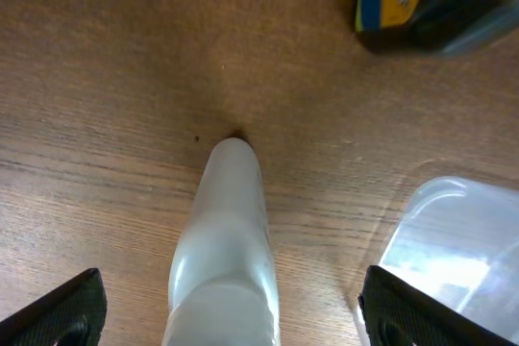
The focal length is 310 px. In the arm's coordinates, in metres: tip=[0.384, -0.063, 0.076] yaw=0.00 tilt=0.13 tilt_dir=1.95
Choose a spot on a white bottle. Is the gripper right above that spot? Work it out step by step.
White bottle: pixel (223, 292)
Spot straight below the gripper: (242, 183)
Error right in the picture ≈ -0.001 m
Error up in the picture ≈ 0.012 m, ignoring height (the point only appears below the landing spot because of the viewpoint)
Picture right, in the arm's axes = (cos(yaw), sin(yaw)) = (cos(0.00), sin(0.00)) = (1.000, 0.000)
Picture up, in the arm's axes = (-sin(yaw), cos(yaw)) = (0.000, 1.000)
Move = error right × picture right + error up × picture up = -0.001 × (1.000, 0.000) + 0.012 × (0.000, 1.000) = (-0.001, 0.012) m
New position = tip + move = (0.384, -0.063) + (-0.001, 0.012) = (0.383, -0.051) m
Length of the move = √((-0.001)² + 0.012²) = 0.012 m
Lined up (within 0.02 m)? 0.012 < 0.02, so yes
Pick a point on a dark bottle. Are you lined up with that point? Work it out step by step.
Dark bottle: pixel (424, 27)
Spot straight below the gripper: (242, 183)
Error right in the picture ≈ 0.056 m
Error up in the picture ≈ 0.075 m
Picture right, in the arm's axes = (cos(yaw), sin(yaw)) = (cos(0.00), sin(0.00)) = (1.000, 0.000)
Picture up, in the arm's axes = (-sin(yaw), cos(yaw)) = (0.000, 1.000)
Move = error right × picture right + error up × picture up = 0.056 × (1.000, 0.000) + 0.075 × (0.000, 1.000) = (0.056, 0.075) m
New position = tip + move = (0.384, -0.063) + (0.056, 0.075) = (0.440, 0.012) m
Length of the move = √(0.056² + 0.075²) = 0.094 m
Lined up (within 0.02 m)? 0.094 ≥ 0.02, so no
